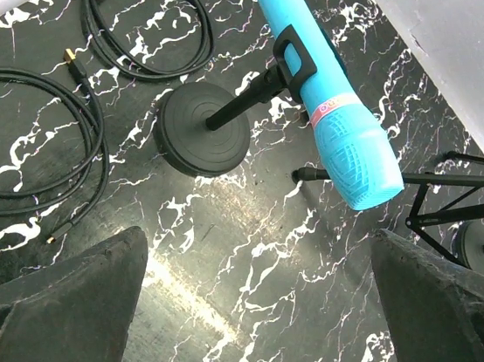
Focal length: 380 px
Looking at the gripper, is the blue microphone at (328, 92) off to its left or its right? right
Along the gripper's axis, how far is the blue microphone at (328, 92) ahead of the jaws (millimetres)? 127 mm
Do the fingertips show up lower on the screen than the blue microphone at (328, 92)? yes
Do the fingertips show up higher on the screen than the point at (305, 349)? yes
